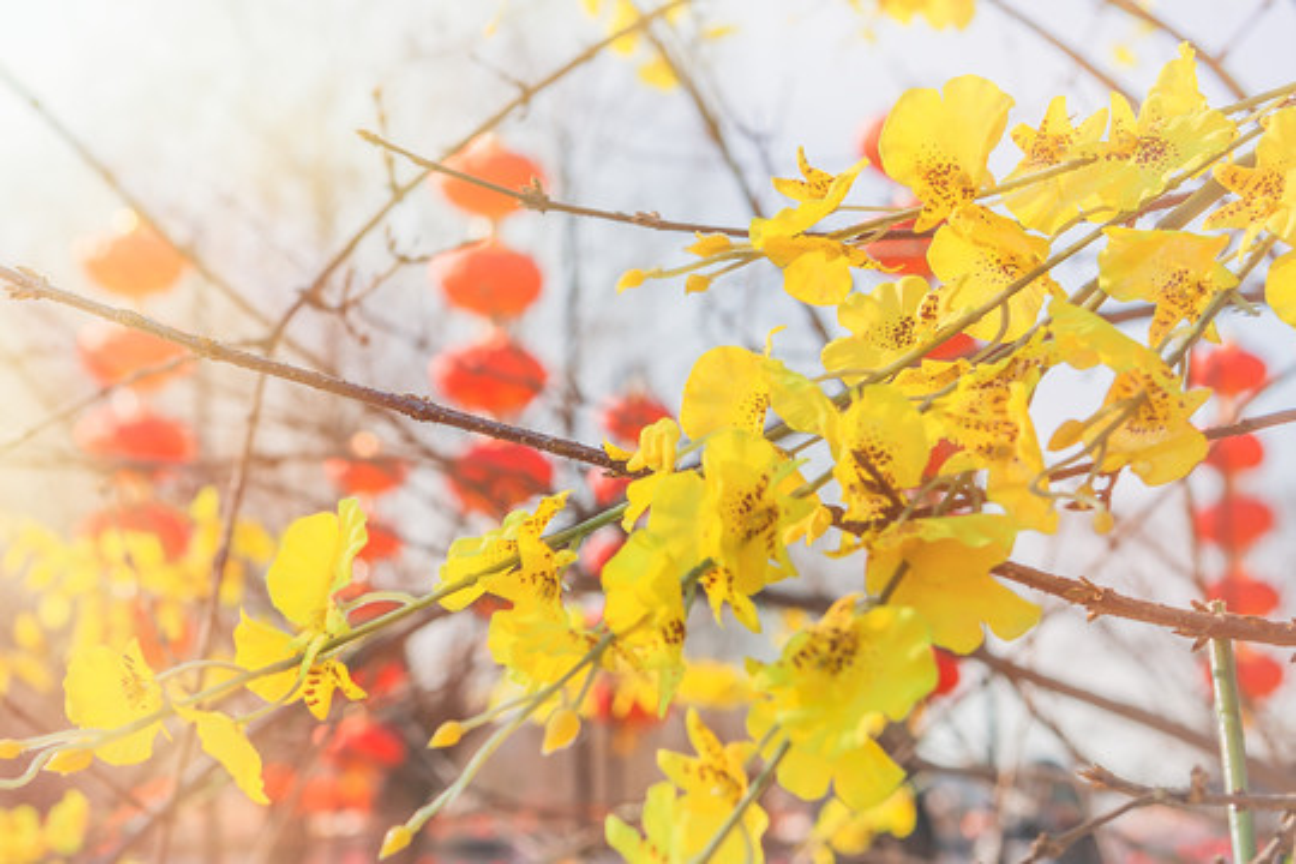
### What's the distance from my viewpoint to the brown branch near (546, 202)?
About 54.7 cm.

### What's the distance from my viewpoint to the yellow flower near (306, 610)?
About 45.6 cm.

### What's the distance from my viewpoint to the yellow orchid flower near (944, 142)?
About 45.6 cm.

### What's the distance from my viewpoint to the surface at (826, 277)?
About 46.7 cm.

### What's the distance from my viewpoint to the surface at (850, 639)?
About 39.3 cm.

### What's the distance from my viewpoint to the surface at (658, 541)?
About 40.3 cm.

